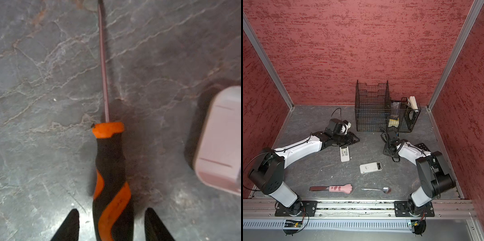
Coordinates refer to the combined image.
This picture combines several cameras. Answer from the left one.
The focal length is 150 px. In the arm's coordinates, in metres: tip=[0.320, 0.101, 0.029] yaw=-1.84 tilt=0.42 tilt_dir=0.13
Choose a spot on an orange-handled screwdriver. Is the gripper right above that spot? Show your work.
Orange-handled screwdriver: at (110, 164)
Where the gripper would land: (108, 218)
Gap right in the image ~ 0.002 m
Gap up in the image ~ 0.033 m
Image right, in the arm's axes = (cos(yaw), sin(yaw)) = (cos(-1.84), sin(-1.84)) = (-0.266, -0.964)
Image up, in the arm's axes = (-sin(yaw), cos(yaw)) = (0.964, -0.266)
Move = gap right * image right + gap up * image up = 0.002 * (-0.266, -0.964) + 0.033 * (0.964, -0.266) = (0.031, -0.011) m
Goal = tip + move = (0.320, 0.101) + (0.031, -0.011) = (0.351, 0.090) m
Distance to move = sqrt(0.031**2 + (-0.011)**2) = 0.033 m
Lined up (within 0.02 m)? 0.033 >= 0.02, so no
